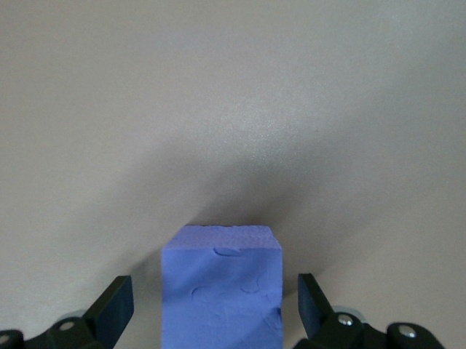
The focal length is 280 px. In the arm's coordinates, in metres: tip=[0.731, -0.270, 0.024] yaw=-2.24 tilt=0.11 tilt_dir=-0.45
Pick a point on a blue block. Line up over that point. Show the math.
Blue block: at (222, 270)
Spot straight below the gripper: (216, 278)
Error right in the image ~ 0.004 m
Error up in the image ~ 0.014 m
Image right, in the arm's axes = (cos(yaw), sin(yaw)) = (cos(-2.24), sin(-2.24)) = (-0.620, -0.784)
Image up, in the arm's axes = (-sin(yaw), cos(yaw)) = (0.784, -0.620)
Move = error right * image right + error up * image up = 0.004 * (-0.620, -0.784) + 0.014 * (0.784, -0.620) = (0.008, -0.012) m
Target = tip + move = (0.731, -0.270) + (0.008, -0.012) = (0.739, -0.282) m
Distance to move = sqrt(0.008**2 + (-0.012)**2) = 0.014 m
Lined up before the move (within 0.02 m)? 0.014 < 0.02, so yes
